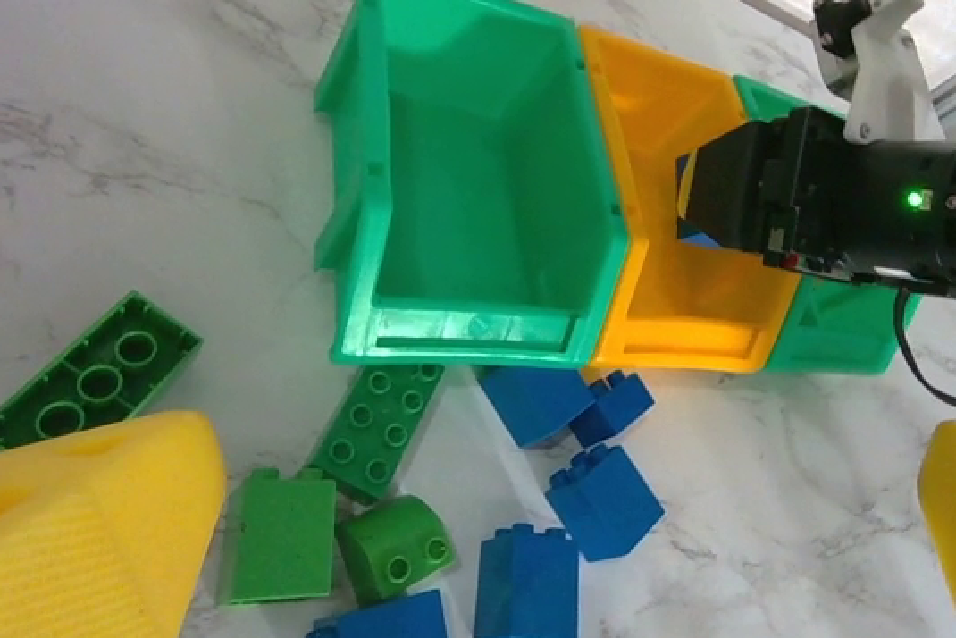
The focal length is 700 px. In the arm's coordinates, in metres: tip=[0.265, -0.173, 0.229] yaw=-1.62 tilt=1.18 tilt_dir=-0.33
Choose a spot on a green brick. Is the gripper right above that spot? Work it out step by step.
Green brick: at (397, 544)
Where the gripper would land: (258, 583)
Gap right in the picture ≈ 0.047 m
Gap up in the picture ≈ 0.017 m
Picture right, in the arm's axes = (cos(yaw), sin(yaw)) = (cos(-1.62), sin(-1.62)) = (-0.049, -0.999)
Picture up, in the arm's axes = (-sin(yaw), cos(yaw)) = (0.999, -0.049)
Move = gap right · picture right + gap up · picture up = 0.047 · (-0.049, -0.999) + 0.017 · (0.999, -0.049) = (0.015, -0.048) m
Goal = tip + move = (0.265, -0.173) + (0.015, -0.048) = (0.280, -0.221) m
Length of the move = √(0.015² + (-0.048)²) = 0.050 m
Lined up (within 0.02 m)? 0.050 ≥ 0.02, so no
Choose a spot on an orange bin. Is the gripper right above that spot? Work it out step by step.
Orange bin: at (683, 292)
Where the gripper would land: (258, 583)
Gap right in the picture ≈ 0.216 m
Gap up in the picture ≈ 0.182 m
Picture right, in the arm's axes = (cos(yaw), sin(yaw)) = (cos(-1.62), sin(-1.62)) = (-0.049, -0.999)
Picture up, in the arm's axes = (-sin(yaw), cos(yaw)) = (0.999, -0.049)
Move = gap right · picture right + gap up · picture up = 0.216 · (-0.049, -0.999) + 0.182 · (0.999, -0.049) = (0.171, -0.225) m
Goal = tip + move = (0.265, -0.173) + (0.171, -0.225) = (0.436, -0.398) m
Length of the move = √(0.171² + (-0.225)²) = 0.283 m
Lined up (within 0.02 m)? 0.283 ≥ 0.02, so no
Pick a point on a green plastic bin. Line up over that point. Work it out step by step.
Green plastic bin: at (472, 240)
Where the gripper would land: (258, 583)
Gap right in the picture ≈ 0.074 m
Gap up in the picture ≈ 0.171 m
Picture right, in the arm's axes = (cos(yaw), sin(yaw)) = (cos(-1.62), sin(-1.62)) = (-0.049, -0.999)
Picture up, in the arm's axes = (-sin(yaw), cos(yaw)) = (0.999, -0.049)
Move = gap right · picture right + gap up · picture up = 0.074 · (-0.049, -0.999) + 0.171 · (0.999, -0.049) = (0.167, -0.082) m
Goal = tip + move = (0.265, -0.173) + (0.167, -0.082) = (0.432, -0.255) m
Length of the move = √(0.167² + (-0.082)²) = 0.186 m
Lined up already (within 0.02 m)? 0.186 ≥ 0.02, so no
